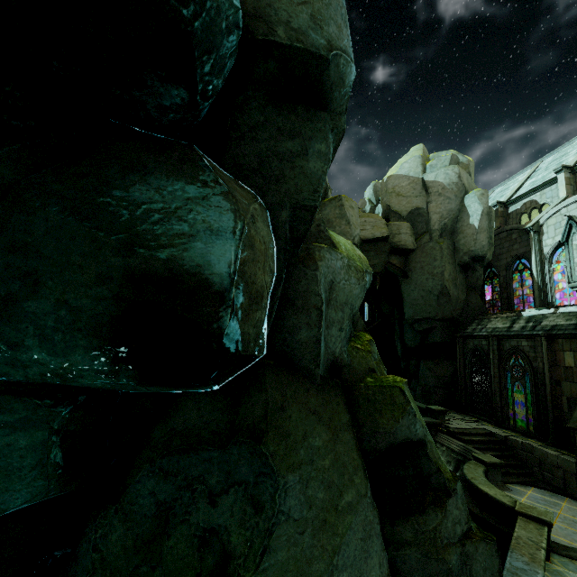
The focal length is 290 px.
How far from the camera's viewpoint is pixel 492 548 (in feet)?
19.0

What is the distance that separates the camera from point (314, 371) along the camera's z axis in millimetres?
5613

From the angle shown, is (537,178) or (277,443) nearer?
(277,443)

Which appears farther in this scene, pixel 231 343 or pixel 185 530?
pixel 185 530

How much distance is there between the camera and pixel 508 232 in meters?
23.6

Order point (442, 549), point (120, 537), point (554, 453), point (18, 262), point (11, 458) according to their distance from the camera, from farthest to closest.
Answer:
point (554, 453) > point (442, 549) > point (120, 537) > point (11, 458) > point (18, 262)

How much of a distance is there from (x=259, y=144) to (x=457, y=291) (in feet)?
74.4

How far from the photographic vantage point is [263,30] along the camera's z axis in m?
4.03

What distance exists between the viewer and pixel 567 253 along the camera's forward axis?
14.5m

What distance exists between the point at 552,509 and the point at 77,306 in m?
17.8

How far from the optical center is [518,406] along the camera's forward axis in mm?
21500

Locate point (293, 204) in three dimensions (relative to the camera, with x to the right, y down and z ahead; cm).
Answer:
(9, -154, 527)

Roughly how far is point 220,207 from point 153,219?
2.51 ft

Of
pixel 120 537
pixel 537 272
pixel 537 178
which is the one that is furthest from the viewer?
pixel 537 178

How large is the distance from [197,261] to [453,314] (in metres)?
23.7

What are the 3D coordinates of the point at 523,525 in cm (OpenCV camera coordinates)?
(742, 748, 912)

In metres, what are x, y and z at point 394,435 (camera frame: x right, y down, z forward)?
(2.15, 3.00, 5.87)

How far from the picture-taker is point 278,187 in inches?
198

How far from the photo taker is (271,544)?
13.2 feet

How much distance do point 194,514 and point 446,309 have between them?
22.7 metres

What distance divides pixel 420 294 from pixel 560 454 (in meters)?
12.5

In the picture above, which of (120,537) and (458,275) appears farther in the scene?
(458,275)

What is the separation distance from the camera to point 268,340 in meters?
5.74
